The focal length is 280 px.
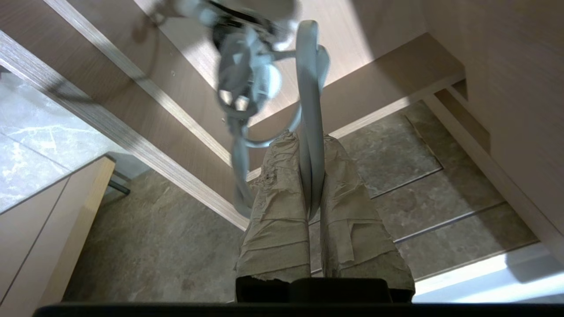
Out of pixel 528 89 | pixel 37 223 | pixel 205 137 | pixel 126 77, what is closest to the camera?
pixel 528 89

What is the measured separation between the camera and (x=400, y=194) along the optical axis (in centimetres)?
45.8

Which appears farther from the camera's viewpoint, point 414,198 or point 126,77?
point 414,198

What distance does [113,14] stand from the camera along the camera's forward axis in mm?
363

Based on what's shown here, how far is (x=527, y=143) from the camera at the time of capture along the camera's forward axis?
25.3cm

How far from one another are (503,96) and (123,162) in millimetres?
970

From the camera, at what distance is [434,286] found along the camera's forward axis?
15.08 inches

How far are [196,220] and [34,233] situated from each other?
513 millimetres

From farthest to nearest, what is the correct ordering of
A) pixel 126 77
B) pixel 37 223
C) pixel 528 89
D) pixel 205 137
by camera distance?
pixel 37 223 → pixel 205 137 → pixel 126 77 → pixel 528 89

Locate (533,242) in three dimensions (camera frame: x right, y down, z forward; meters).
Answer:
(0.306, 0.102, 0.339)

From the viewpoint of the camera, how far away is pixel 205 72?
19.40 inches

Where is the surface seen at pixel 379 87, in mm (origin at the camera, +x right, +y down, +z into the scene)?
(155, -114, 451)

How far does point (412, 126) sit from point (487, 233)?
0.748 ft

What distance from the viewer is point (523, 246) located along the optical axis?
342 mm

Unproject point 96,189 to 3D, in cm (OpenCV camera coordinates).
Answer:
(-52.8, 8.5, 79.6)

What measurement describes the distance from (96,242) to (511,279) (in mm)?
988

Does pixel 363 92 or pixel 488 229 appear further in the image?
pixel 363 92

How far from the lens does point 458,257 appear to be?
0.367 m

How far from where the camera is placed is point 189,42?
17.94 inches

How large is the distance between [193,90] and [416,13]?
1.246ft

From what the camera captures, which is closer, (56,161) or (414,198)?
(414,198)

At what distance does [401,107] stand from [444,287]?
262mm

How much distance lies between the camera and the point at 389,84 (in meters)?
0.445
